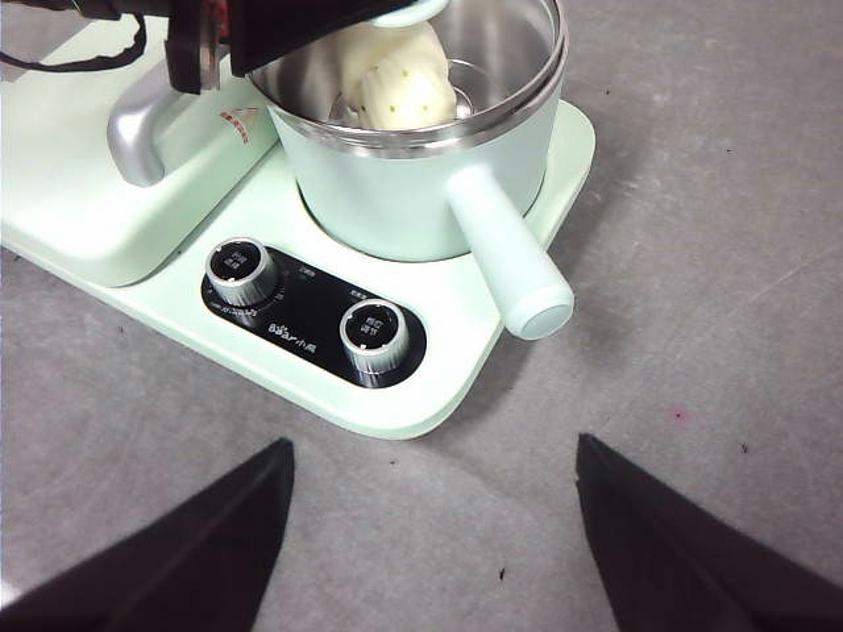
### Would the pot at (440, 191) remain out ahead of the end effector after it moves 46 centimeters forward? Format: JSON
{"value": false}

### Would the knob at (373, 325) remain out ahead of the end effector after it moves 7.9 centimeters forward? Format: JSON
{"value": true}

### The knob at (373, 325) - right of the hand or not? Format: JSON
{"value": false}

